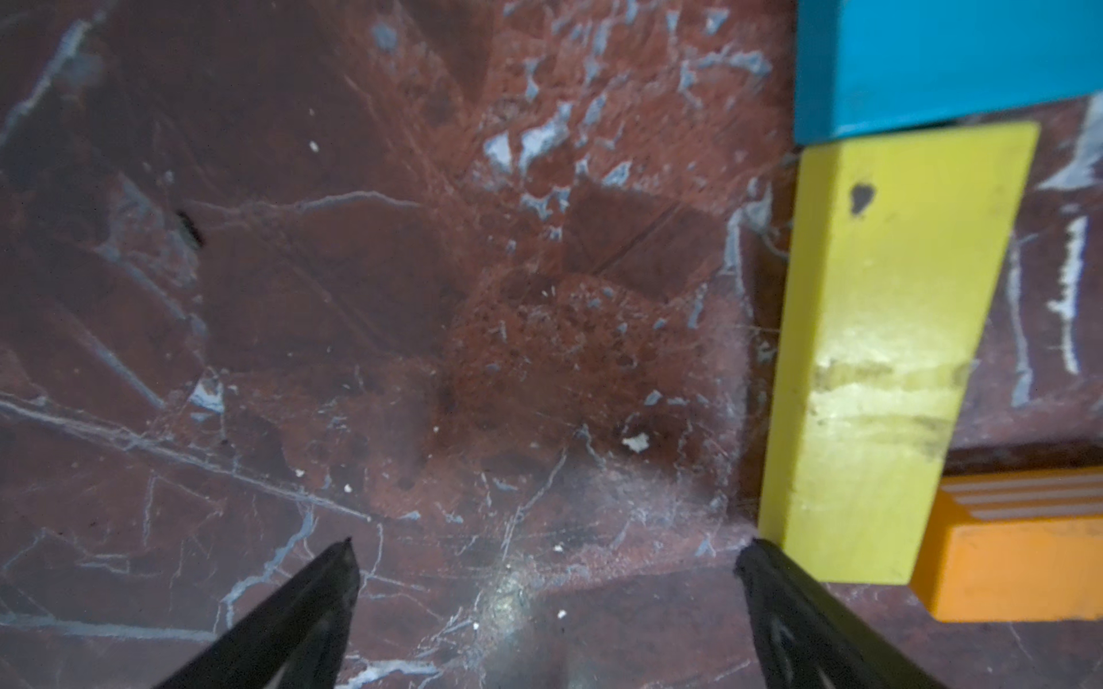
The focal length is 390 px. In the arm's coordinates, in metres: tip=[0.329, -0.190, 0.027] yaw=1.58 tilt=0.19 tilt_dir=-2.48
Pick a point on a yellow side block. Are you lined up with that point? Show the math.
Yellow side block: at (905, 202)
Where the gripper would land: (556, 510)
Offset right in the image ~ 0.060 m
Offset up in the image ~ 0.078 m
Image right, in the arm's axes = (cos(yaw), sin(yaw)) = (cos(1.58), sin(1.58)) = (-0.009, 1.000)
Image up, in the arm's axes = (-sin(yaw), cos(yaw)) = (-1.000, -0.009)
Move = offset right * image right + offset up * image up = 0.060 * (-0.009, 1.000) + 0.078 * (-1.000, -0.009) = (-0.079, 0.059) m
Goal = tip + move = (0.329, -0.190) + (-0.079, 0.059) = (0.250, -0.131) m
Length of the move = sqrt((-0.079)**2 + 0.059**2) = 0.099 m
Lined up (within 0.02 m)? 0.099 >= 0.02, so no
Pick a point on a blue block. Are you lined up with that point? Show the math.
Blue block: at (898, 63)
Where the gripper would land: (556, 510)
Offset right in the image ~ 0.053 m
Offset up in the image ~ 0.098 m
Image right, in the arm's axes = (cos(yaw), sin(yaw)) = (cos(1.58), sin(1.58)) = (-0.009, 1.000)
Image up, in the arm's axes = (-sin(yaw), cos(yaw)) = (-1.000, -0.009)
Move = offset right * image right + offset up * image up = 0.053 * (-0.009, 1.000) + 0.098 * (-1.000, -0.009) = (-0.098, 0.052) m
Goal = tip + move = (0.329, -0.190) + (-0.098, 0.052) = (0.231, -0.138) m
Length of the move = sqrt((-0.098)**2 + 0.052**2) = 0.111 m
Lined up (within 0.02 m)? 0.111 >= 0.02, so no
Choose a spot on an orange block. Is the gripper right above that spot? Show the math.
Orange block: at (982, 541)
Where the gripper would land: (556, 510)
Offset right in the image ~ 0.093 m
Offset up in the image ~ 0.014 m (as if seen from straight overhead; perspective puts the point's pixel below the landing spot)
Image right, in the arm's axes = (cos(yaw), sin(yaw)) = (cos(1.58), sin(1.58)) = (-0.009, 1.000)
Image up, in the arm's axes = (-sin(yaw), cos(yaw)) = (-1.000, -0.009)
Move = offset right * image right + offset up * image up = 0.093 * (-0.009, 1.000) + 0.014 * (-1.000, -0.009) = (-0.015, 0.093) m
Goal = tip + move = (0.329, -0.190) + (-0.015, 0.093) = (0.314, -0.097) m
Length of the move = sqrt((-0.015)**2 + 0.093**2) = 0.094 m
Lined up (within 0.02 m)? 0.094 >= 0.02, so no
